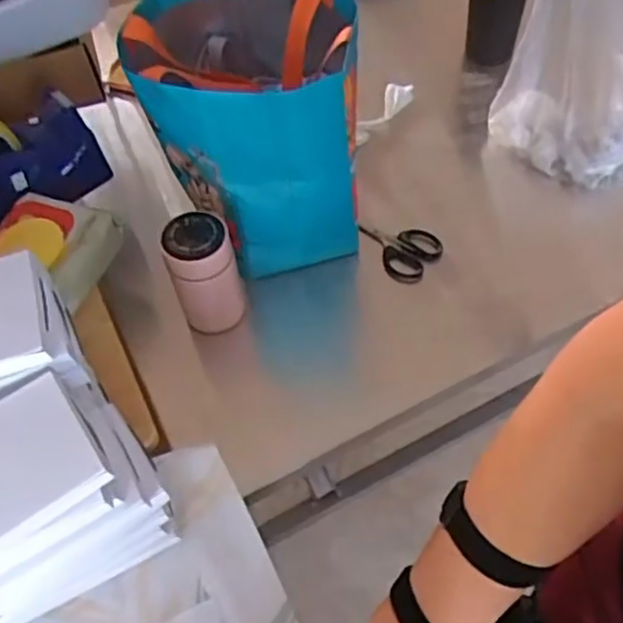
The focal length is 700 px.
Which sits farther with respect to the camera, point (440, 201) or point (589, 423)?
point (440, 201)

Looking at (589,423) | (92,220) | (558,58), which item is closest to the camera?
(589,423)

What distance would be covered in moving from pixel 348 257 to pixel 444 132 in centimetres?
25.4

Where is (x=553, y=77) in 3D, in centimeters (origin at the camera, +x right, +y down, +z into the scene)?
(28.9, -27.9, 82.3)

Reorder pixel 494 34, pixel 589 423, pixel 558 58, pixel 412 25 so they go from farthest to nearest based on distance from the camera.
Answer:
pixel 412 25 > pixel 494 34 > pixel 558 58 > pixel 589 423

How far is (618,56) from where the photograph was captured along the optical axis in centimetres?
73.8

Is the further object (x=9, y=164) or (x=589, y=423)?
(x=9, y=164)

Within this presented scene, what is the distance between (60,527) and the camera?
45.8 cm

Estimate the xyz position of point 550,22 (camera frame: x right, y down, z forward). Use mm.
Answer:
(273, -330, 788)

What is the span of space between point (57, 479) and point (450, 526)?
0.799ft

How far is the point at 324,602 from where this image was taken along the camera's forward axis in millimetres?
1056

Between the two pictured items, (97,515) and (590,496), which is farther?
(97,515)

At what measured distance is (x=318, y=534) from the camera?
3.514 feet

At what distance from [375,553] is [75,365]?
2.400ft

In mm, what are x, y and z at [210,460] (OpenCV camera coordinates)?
(-87, 128, 615)

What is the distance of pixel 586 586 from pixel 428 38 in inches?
36.36

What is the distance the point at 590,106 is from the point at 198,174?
18.30 inches

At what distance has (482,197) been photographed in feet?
2.839

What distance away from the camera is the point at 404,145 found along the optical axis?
0.906 metres

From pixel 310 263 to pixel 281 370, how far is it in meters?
0.139

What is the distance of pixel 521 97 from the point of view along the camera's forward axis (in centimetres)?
85.3

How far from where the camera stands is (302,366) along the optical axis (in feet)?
2.777

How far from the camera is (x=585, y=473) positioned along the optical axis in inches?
14.71
